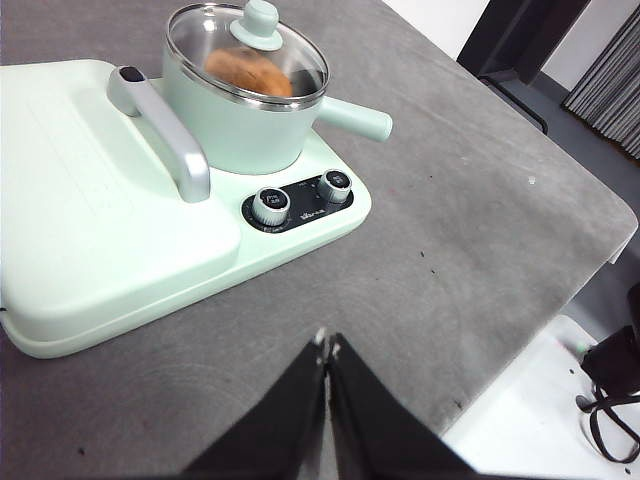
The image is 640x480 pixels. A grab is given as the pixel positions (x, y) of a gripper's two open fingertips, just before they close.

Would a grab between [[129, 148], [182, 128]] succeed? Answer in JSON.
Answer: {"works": true}

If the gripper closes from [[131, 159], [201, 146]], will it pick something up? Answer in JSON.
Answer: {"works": true}

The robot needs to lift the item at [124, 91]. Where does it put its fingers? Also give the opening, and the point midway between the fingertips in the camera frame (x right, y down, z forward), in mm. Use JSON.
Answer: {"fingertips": [[121, 148], [226, 177]], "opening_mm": 84, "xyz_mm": [-125, -63, 373]}

